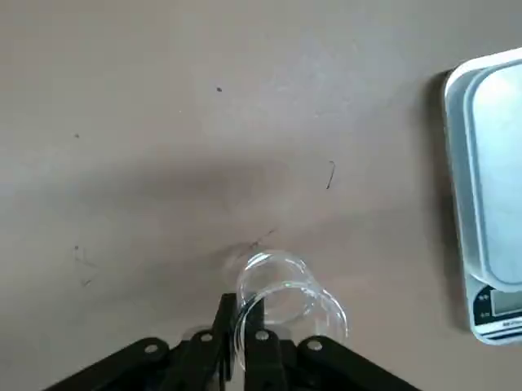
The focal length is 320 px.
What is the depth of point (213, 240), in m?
0.232
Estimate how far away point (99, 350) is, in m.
0.246
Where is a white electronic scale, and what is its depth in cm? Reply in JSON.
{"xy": [487, 196], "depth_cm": 19.5}
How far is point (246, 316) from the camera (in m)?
0.128
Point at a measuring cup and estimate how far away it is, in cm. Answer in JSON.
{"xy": [281, 305], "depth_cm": 22.4}
